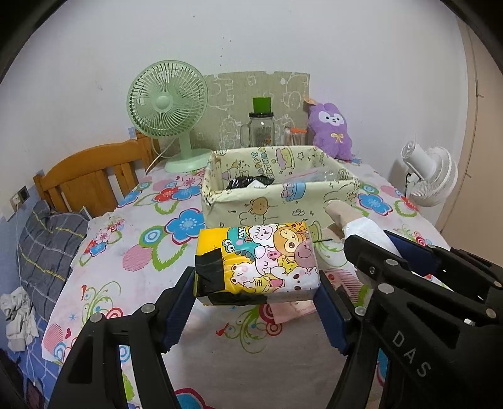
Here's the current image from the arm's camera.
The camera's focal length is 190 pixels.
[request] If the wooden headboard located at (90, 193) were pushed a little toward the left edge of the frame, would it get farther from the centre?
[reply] Yes.
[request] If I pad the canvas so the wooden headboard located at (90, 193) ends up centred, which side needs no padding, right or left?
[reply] Right.
